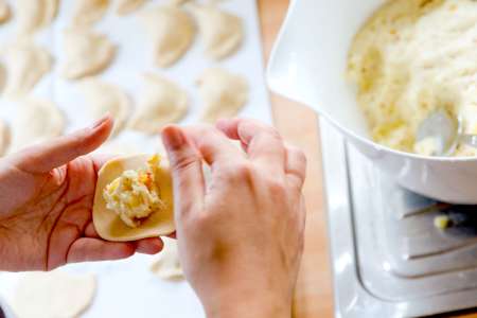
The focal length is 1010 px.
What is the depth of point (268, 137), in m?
0.681
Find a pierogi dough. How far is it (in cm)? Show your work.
Pixel: (86, 53)
Edge pixels: (63, 66), (110, 41)
Size in the image = sqrt((110 - 63)**2 + (66 - 41)**2) = 53 px
Physical size ~ 5.5 cm
Depth = focal length * physical size / size in the image = 1010 * 5.5 / 53 = 104.8 cm
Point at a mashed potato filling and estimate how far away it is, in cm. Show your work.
Pixel: (135, 194)
Edge pixels: (120, 216), (159, 158)
Size in the image = sqrt((159 - 120)**2 + (216 - 158)**2) = 70 px
Physical size ~ 5.4 cm
Depth = focal length * physical size / size in the image = 1010 * 5.4 / 70 = 77.9 cm
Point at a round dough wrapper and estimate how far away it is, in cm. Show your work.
Pixel: (113, 221)
Edge pixels: (128, 156), (135, 240)
Size in the image = sqrt((135 - 128)**2 + (240 - 156)**2) = 84 px
Physical size ~ 6.6 cm
Depth = focal length * physical size / size in the image = 1010 * 6.6 / 84 = 79.4 cm
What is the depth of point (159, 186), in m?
0.795
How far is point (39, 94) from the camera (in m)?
1.025
